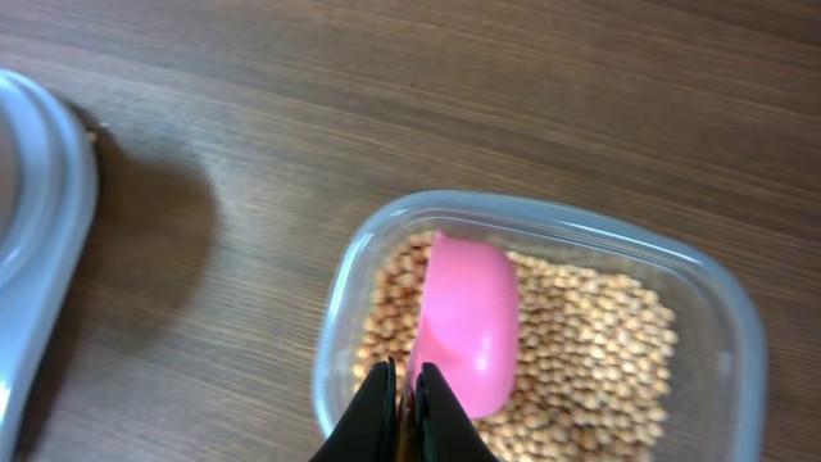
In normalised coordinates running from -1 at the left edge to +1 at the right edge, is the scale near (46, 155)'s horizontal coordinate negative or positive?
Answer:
negative
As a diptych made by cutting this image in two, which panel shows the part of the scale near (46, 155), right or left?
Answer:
left
